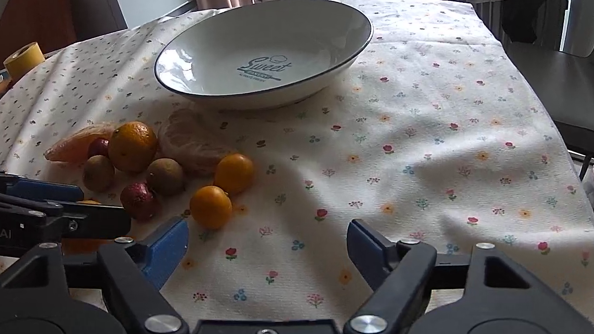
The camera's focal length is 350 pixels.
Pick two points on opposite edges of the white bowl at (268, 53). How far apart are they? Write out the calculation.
Physical span ≈ 19.1 cm
Edges: (157, 78), (372, 32)
Apparent span = sqrt((372 - 157)^2 + (78 - 32)^2) = 220 px
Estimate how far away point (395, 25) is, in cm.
37.2
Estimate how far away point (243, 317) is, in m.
0.156
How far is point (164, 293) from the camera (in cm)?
17.3
